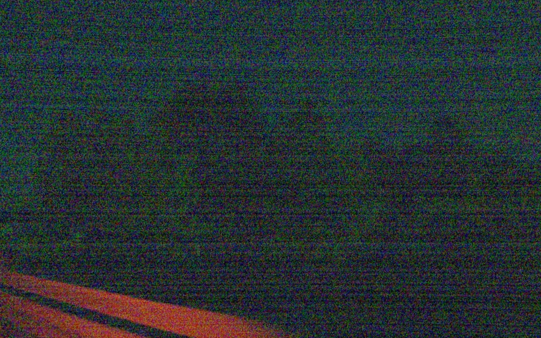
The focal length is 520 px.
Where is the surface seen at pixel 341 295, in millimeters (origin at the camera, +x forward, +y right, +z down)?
(34386, 4795, 8302)

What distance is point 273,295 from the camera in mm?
21024

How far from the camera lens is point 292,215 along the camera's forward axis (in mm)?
28525

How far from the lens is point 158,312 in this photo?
54.5ft

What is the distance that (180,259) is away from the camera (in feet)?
125

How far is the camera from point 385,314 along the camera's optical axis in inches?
856

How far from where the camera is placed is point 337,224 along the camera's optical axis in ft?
91.0

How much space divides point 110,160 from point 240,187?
36.4ft

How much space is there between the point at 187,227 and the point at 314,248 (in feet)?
33.6

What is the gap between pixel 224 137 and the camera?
30.6m

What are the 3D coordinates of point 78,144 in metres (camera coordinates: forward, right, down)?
(18.70, -6.50, -0.76)

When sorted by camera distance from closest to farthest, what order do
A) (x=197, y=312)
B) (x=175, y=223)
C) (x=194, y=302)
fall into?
1. (x=175, y=223)
2. (x=197, y=312)
3. (x=194, y=302)

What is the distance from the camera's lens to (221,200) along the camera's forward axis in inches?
1333

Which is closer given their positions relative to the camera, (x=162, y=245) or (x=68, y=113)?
(x=68, y=113)

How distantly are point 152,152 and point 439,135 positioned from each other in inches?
2607

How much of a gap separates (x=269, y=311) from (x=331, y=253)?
35.5ft

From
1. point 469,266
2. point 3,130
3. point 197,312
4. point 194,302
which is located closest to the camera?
point 3,130

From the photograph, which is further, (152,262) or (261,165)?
(261,165)

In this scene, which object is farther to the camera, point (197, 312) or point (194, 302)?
point (194, 302)

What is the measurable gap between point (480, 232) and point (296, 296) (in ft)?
28.2

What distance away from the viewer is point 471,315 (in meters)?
13.4

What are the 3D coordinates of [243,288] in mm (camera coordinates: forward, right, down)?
(25676, -1345, 5756)

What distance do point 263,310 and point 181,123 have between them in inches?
451
